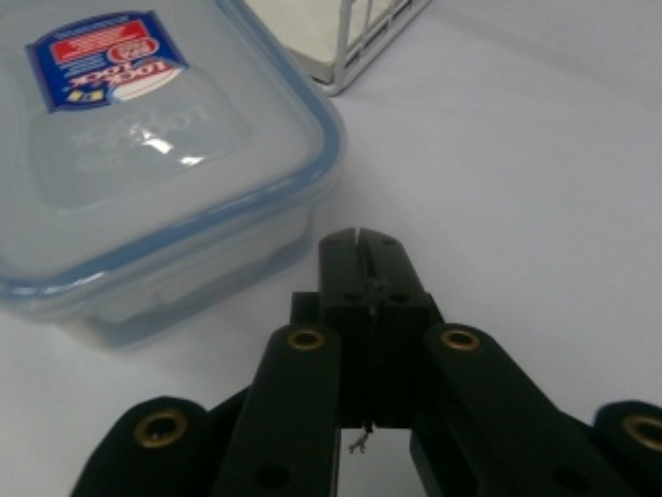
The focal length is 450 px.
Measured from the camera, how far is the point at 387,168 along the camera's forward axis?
0.176m

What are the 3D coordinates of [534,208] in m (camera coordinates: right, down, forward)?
(0.076, -0.015, 0.170)

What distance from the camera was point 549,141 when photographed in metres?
0.188

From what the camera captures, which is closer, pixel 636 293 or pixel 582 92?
pixel 636 293

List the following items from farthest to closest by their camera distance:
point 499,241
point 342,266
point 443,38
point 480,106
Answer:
point 443,38 > point 480,106 > point 499,241 > point 342,266

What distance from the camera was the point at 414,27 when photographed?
222 mm

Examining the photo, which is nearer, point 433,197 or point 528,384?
point 528,384

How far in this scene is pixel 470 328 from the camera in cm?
7.6

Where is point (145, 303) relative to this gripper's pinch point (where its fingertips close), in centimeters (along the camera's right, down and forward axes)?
(-6.0, 1.0, 2.1)

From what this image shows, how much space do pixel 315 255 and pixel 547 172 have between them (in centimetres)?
9.9

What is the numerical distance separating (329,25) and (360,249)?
0.457 feet

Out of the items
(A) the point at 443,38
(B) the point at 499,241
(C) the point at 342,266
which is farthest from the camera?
(A) the point at 443,38

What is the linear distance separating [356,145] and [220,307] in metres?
0.084

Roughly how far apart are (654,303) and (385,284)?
0.121 metres

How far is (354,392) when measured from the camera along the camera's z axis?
79 mm

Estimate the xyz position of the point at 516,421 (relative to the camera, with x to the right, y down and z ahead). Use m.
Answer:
(0.022, 0.021, 0.055)

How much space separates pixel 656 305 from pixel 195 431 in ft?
0.519

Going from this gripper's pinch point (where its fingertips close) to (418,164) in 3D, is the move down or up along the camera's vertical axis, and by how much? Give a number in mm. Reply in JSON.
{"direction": "up", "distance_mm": 39}

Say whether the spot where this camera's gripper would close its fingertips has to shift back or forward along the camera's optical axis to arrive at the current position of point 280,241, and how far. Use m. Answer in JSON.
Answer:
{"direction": "forward", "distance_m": 0.038}

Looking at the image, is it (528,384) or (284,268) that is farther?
(284,268)

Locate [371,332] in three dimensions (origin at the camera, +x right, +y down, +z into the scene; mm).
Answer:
(7, 14, 78)

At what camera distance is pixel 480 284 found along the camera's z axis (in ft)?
0.500

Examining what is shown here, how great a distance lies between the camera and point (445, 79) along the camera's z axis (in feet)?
0.671

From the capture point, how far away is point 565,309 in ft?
0.492

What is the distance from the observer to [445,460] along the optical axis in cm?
6.6

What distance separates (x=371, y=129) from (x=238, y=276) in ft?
0.275

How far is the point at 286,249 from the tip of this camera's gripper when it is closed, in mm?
46
